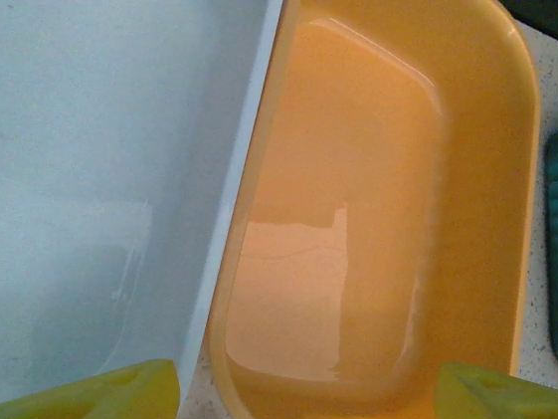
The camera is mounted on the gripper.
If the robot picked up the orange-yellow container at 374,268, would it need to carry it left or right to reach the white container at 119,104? left
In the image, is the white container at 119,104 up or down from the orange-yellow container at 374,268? up
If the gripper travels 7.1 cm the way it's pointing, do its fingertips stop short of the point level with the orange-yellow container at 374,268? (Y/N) Y
